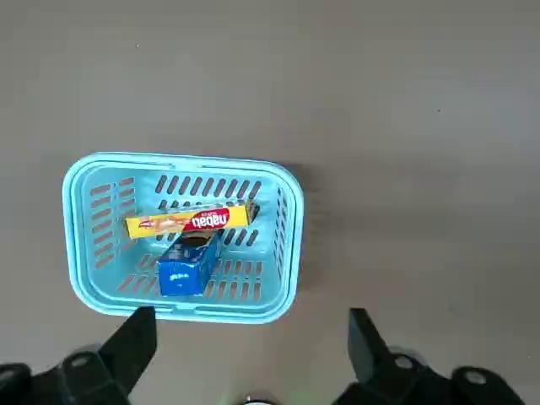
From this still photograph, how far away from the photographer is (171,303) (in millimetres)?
488

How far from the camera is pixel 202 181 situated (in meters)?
0.607

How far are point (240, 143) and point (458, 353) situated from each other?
2.066 ft

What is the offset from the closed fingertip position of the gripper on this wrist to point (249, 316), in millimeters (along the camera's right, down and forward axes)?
(-24, 108, 317)

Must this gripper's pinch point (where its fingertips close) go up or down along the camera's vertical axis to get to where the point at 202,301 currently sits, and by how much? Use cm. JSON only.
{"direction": "down", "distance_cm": 9.2}

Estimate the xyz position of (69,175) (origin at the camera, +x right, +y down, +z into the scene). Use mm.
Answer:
(-264, -41, 425)

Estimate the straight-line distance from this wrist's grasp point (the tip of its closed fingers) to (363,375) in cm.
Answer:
6.0

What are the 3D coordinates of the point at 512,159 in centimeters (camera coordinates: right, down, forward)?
(44.2, -8.7, 59.5)

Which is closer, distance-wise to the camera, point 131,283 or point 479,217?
point 131,283

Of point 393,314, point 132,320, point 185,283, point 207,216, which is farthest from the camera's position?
point 393,314

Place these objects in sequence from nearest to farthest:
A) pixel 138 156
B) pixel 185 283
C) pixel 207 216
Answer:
pixel 138 156
pixel 185 283
pixel 207 216

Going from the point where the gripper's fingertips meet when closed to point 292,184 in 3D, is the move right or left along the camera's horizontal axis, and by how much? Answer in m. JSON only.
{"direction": "right", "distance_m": 0.035}

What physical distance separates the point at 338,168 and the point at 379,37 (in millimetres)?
229

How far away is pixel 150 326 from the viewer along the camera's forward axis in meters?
0.135

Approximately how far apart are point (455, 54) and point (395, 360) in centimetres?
61.6

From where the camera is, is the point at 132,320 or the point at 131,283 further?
the point at 131,283

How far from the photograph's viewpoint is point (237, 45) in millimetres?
553

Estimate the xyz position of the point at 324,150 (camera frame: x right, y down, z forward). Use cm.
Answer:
(9.6, -10.2, 59.3)

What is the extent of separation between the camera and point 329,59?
0.557 metres

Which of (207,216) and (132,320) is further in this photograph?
(207,216)

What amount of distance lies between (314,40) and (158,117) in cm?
30.2

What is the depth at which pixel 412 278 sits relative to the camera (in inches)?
25.59

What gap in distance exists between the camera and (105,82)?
56.7cm

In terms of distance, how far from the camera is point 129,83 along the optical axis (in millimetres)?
567

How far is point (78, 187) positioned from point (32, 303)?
0.395m

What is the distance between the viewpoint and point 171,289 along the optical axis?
467 millimetres

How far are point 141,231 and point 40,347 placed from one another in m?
0.414
